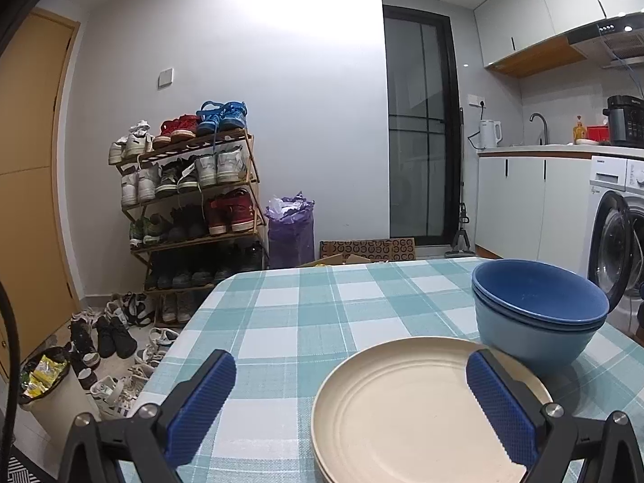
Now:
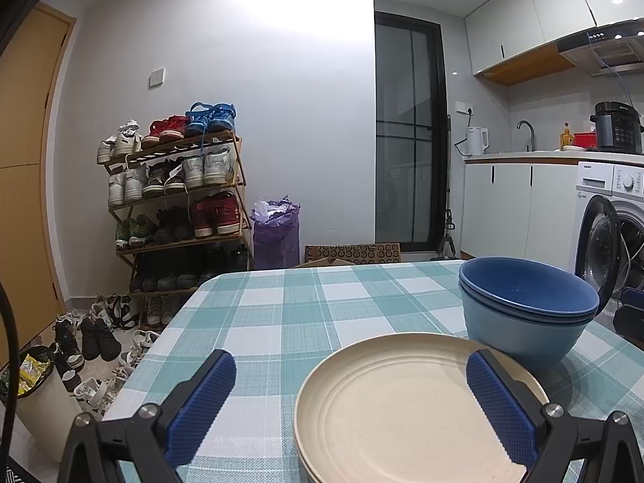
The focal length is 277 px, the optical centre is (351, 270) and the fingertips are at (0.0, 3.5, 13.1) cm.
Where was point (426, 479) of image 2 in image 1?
[433, 480]
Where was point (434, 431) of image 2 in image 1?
[443, 435]
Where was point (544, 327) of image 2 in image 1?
[552, 334]
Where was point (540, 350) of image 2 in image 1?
[549, 356]
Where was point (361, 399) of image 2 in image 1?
[375, 403]
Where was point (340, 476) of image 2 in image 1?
[352, 477]
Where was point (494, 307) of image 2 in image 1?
[504, 313]
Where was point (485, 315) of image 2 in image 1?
[495, 320]
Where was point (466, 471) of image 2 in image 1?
[471, 474]
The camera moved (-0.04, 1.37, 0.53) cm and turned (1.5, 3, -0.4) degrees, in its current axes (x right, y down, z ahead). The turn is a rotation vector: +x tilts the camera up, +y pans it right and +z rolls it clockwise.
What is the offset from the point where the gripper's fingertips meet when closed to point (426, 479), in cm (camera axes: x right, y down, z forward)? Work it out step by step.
Same point in image 1: (433, 480)
Lens distortion: too large to triangulate
Estimated depth ≈ 14.2 cm
Right of the camera ≈ 5.1 cm
Down from the camera ≈ 14.0 cm
Offset = (right, down, depth) − fingertips = (5.1, 14.0, 14.2) − (0.0, 3.5, 13.1) = (5.1, 10.5, 1.1) cm
Between the fingers? no
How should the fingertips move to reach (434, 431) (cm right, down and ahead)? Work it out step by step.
Same point in image 1: (443, 435)
Lens distortion: too large to triangulate
Estimated depth ≈ 18.2 cm
Right of the camera ≈ 6.5 cm
Down from the camera ≈ 12.6 cm
Offset = (right, down, depth) − fingertips = (6.5, 12.6, 18.2) − (0.0, 3.5, 13.1) = (6.5, 9.1, 5.1) cm
Between the fingers? no
